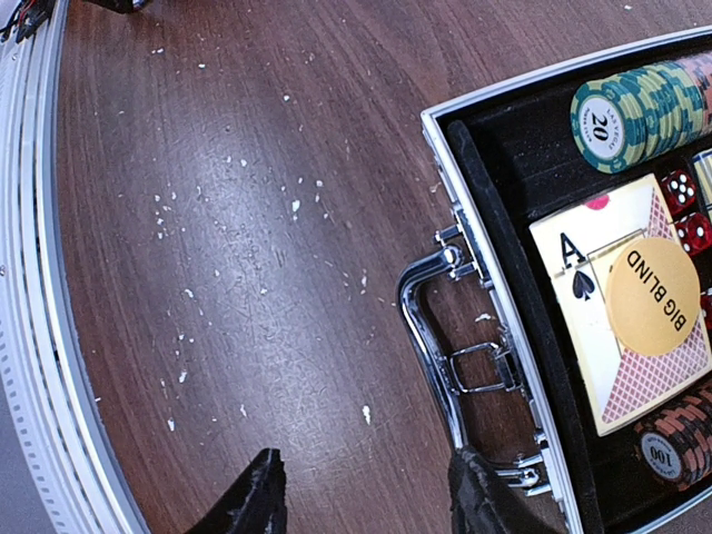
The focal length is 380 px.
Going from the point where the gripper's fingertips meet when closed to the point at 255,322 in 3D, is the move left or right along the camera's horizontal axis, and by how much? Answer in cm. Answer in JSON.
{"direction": "left", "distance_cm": 5.4}

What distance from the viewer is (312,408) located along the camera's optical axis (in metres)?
0.17

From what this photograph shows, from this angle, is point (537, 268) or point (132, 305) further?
point (132, 305)

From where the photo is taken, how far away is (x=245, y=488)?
0.07 m

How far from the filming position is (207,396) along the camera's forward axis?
7.20 inches

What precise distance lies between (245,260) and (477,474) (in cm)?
14.7

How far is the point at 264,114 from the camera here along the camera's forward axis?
0.619ft

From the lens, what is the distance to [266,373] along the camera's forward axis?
0.18 metres

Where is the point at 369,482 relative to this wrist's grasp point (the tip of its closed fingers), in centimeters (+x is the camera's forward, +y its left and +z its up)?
(7.0, -0.2, -5.1)

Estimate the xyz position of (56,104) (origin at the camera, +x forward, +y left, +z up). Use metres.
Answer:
(0.241, 0.275, 0.145)

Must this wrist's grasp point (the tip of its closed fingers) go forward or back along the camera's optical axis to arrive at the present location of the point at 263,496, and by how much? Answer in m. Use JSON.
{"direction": "back", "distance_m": 0.021}

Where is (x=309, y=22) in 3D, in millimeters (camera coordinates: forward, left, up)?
(189, 31, 141)

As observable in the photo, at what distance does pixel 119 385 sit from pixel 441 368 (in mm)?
195

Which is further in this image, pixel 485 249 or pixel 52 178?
pixel 52 178

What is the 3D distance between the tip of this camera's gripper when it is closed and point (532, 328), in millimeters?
73

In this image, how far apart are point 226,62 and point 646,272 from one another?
244 mm

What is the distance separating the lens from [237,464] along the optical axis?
0.18 m

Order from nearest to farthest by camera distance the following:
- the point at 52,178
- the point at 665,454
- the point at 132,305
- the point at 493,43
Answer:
the point at 665,454 < the point at 493,43 < the point at 132,305 < the point at 52,178

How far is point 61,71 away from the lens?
245mm

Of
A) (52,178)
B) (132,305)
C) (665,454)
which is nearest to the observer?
(665,454)

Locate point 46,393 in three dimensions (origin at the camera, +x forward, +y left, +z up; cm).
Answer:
(21.5, 25.2, -10.3)

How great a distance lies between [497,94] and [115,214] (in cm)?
22.9

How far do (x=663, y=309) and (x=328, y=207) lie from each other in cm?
15.4

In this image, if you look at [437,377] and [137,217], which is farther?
[137,217]

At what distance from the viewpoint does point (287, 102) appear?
186 mm

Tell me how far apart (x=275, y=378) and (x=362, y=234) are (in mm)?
81

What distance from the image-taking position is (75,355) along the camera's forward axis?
0.21m
